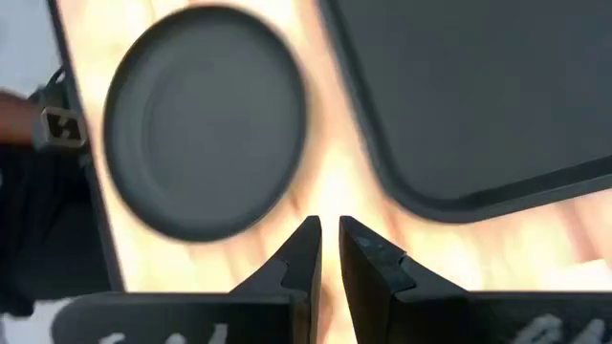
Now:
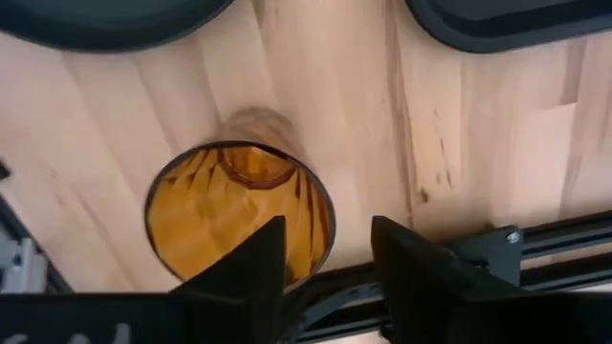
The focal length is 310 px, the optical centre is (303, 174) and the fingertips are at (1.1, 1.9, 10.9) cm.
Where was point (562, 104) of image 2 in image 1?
[584, 261]
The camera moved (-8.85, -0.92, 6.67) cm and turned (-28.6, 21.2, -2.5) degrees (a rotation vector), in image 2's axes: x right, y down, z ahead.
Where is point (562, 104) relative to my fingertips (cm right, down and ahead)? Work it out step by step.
In image 1: (584, 261)
Lens distortion: small
Without the rotation = (584, 261) rotated by (28.6, -21.2, 2.5) degrees = (419, 107)
Disparity in x = 419 - 562 = -143 px
Pixels from centre = 419 - 303 = 116 px
Depth = (focal length * move right - pixels from centre * move ahead) / disparity = (310 * (-8.85) - 116 * 6.67) / (-143) = (-2743.5 - 773.72) / (-143) = -3517.22 / (-143) = 24.6 cm
Right of the camera ~ 20.9 cm
Down from the camera ~ -5.6 cm
From the fingertips = (right, down, depth) - fingertips = (20.9, -5.6, 24.6) - (1.1, 1.9, 10.9) = (19.8, -7.5, 13.7) cm
Would closing now pinch that exact spot? no
